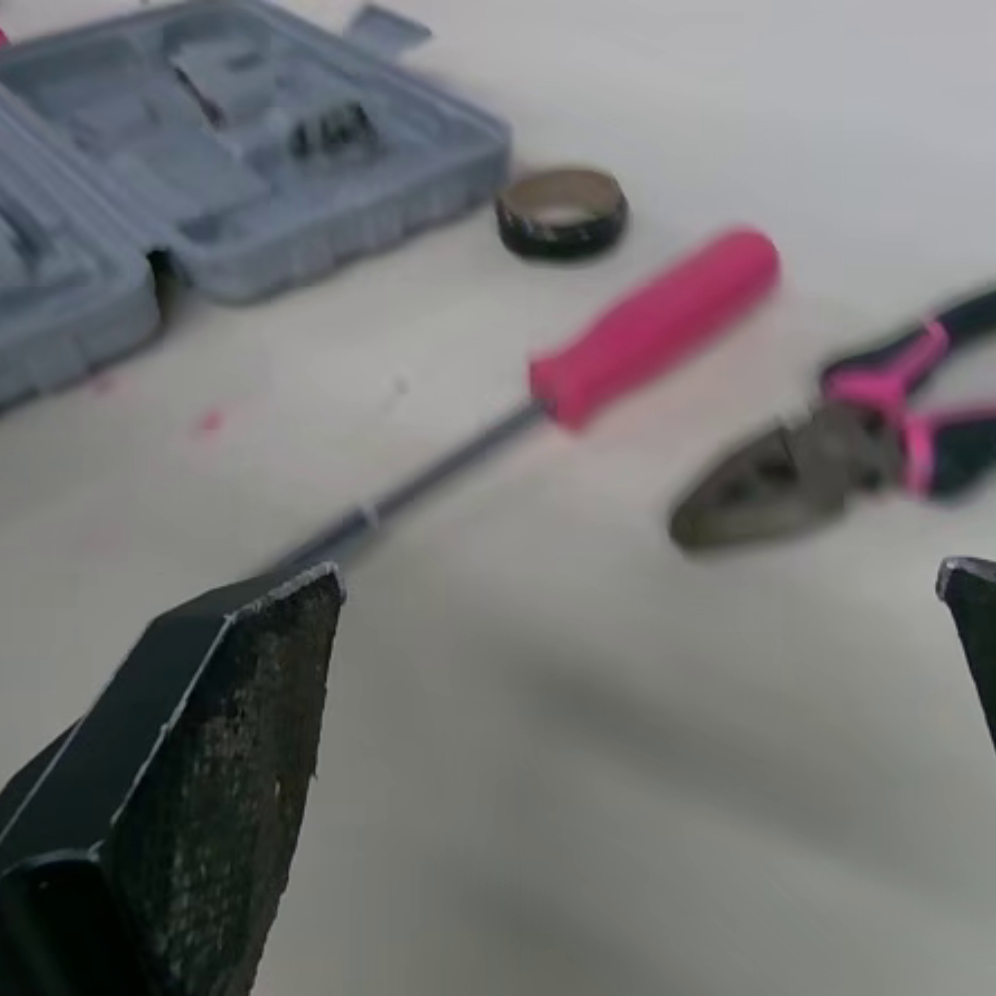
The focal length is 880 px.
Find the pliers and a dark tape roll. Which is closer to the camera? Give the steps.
Pliers: pixel (788, 482), depth ≈ 19.9 cm
Dark tape roll: pixel (580, 191), depth ≈ 29.1 cm
Comparison: 19.9 < 29.1
Closer to the camera: pliers
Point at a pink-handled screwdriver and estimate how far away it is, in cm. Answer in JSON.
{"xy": [654, 330], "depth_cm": 23.4}
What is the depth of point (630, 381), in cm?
23.0
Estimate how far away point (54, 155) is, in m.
0.300
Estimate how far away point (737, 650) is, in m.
0.174
